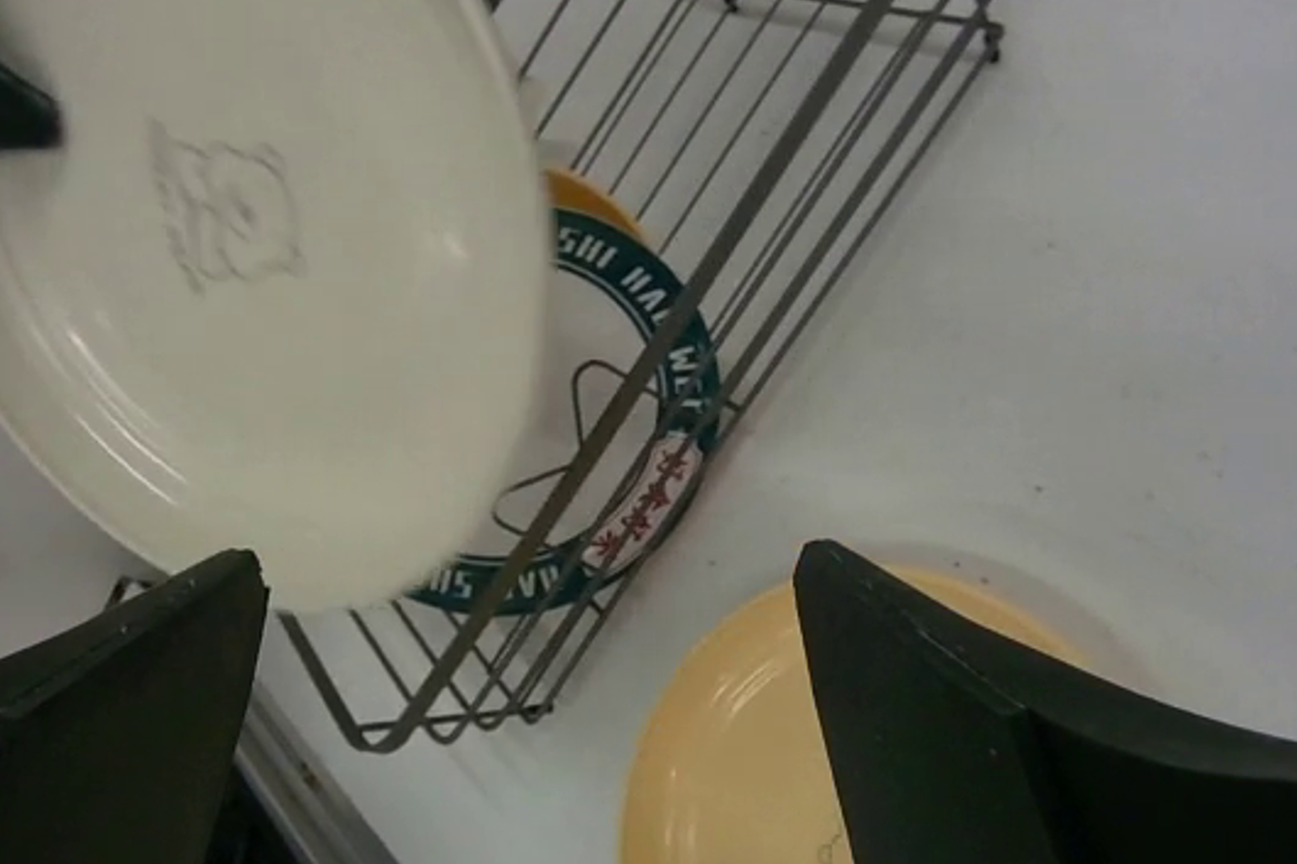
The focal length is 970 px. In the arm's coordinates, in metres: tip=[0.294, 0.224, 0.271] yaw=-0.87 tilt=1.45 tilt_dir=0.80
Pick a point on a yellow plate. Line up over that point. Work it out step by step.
Yellow plate: pixel (806, 823)
Going straight down, the gripper lands at: (1053, 794)
Gap right in the image: about -0.087 m
Gap up in the image: about 0.000 m
Image right, in the arm's axes = (cos(yaw), sin(yaw)) = (cos(-0.87), sin(-0.87)) = (0.645, -0.764)
Image up, in the arm's axes = (-sin(yaw), cos(yaw)) = (0.764, 0.645)
Move = gap right * image right + gap up * image up = -0.087 * (0.645, -0.764) + 0.000 * (0.764, 0.645) = (-0.056, 0.066) m
New position = tip + move = (0.294, 0.224) + (-0.056, 0.066) = (0.238, 0.290) m
Distance to move = sqrt((-0.056)^2 + 0.066^2) = 0.087 m
Lined up already (within 0.02 m)? 0.087 >= 0.02, so no
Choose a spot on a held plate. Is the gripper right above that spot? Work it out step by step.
Held plate: pixel (214, 214)
Going straight down, the gripper lands at: (1053, 794)
Gap right in the image: about -0.086 m
Gap up in the image: about 0.112 m
Image right, in the arm's axes = (cos(yaw), sin(yaw)) = (cos(-0.87), sin(-0.87)) = (0.645, -0.764)
Image up, in the arm's axes = (-sin(yaw), cos(yaw)) = (0.764, 0.645)
Move = gap right * image right + gap up * image up = -0.086 * (0.645, -0.764) + 0.112 * (0.764, 0.645) = (0.030, 0.138) m
New position = tip + move = (0.294, 0.224) + (0.030, 0.138) = (0.324, 0.362) m
Distance to move = sqrt(0.030^2 + 0.138^2) = 0.141 m
Lined up (within 0.02 m)? 0.141 >= 0.02, so no
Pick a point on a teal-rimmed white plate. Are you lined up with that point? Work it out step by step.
Teal-rimmed white plate: pixel (632, 458)
Going straight down, the gripper lands at: (1053, 794)
Gap right in the image: about -0.130 m
Gap up in the image: about 0.156 m
Image right, in the arm's axes = (cos(yaw), sin(yaw)) = (cos(-0.87), sin(-0.87)) = (0.645, -0.764)
Image up, in the arm's axes = (-sin(yaw), cos(yaw)) = (0.764, 0.645)
Move = gap right * image right + gap up * image up = -0.130 * (0.645, -0.764) + 0.156 * (0.764, 0.645) = (0.035, 0.200) m
New position = tip + move = (0.294, 0.224) + (0.035, 0.200) = (0.329, 0.424) m
Distance to move = sqrt(0.035^2 + 0.200^2) = 0.203 m
Lined up (within 0.02 m)? 0.203 >= 0.02, so no
